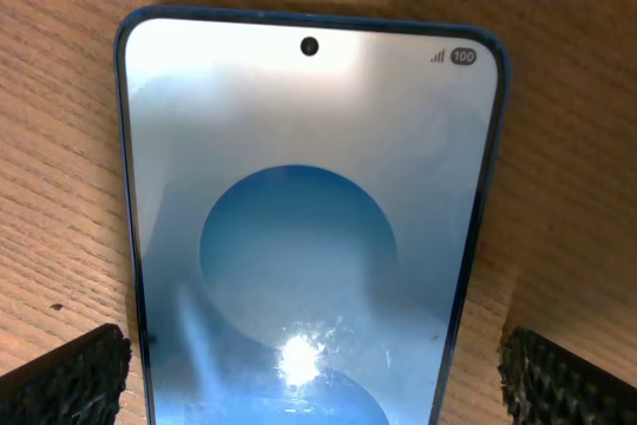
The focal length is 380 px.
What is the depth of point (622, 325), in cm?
9.6
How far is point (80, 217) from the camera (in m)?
0.09
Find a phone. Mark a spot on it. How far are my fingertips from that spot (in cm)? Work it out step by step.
Where the fingertips would meet: pixel (315, 348), depth ≈ 9.5 cm
Phone: pixel (309, 122), depth ≈ 8.0 cm
Forward = object depth − fingertip depth = 8.0 − 9.5 = -1.5 cm
Right of the fingertips ≈ -0.1 cm
Down from the fingertips ≈ -5.3 cm
Total distance = √(forward² + right² + down²) = √((-1.5)² + (-0.1)² + (-5.3)²) = 5.5 cm
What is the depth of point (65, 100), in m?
0.09
